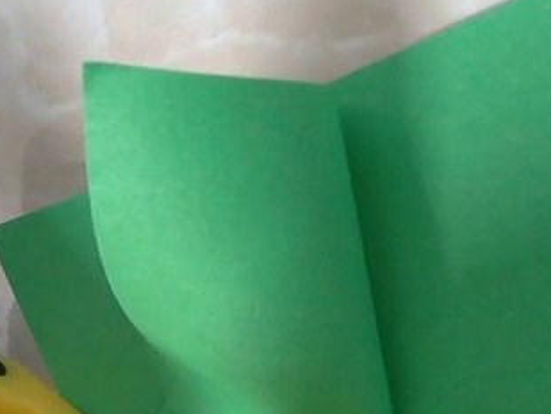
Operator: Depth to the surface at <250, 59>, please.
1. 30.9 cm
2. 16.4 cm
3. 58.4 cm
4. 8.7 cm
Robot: 4
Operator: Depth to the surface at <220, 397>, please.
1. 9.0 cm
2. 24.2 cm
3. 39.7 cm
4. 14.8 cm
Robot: 1
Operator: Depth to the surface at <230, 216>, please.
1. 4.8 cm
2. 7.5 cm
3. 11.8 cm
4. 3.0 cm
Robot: 2
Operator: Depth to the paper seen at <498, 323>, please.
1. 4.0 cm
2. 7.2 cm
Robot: 2
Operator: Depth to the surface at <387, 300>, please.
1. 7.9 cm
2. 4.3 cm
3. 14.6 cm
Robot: 1
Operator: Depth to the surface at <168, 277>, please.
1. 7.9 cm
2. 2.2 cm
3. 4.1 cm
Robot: 1
